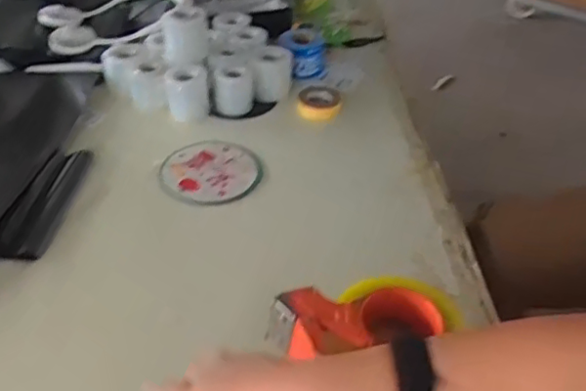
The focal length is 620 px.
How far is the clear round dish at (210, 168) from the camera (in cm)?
85.6
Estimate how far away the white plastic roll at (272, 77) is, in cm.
100.1
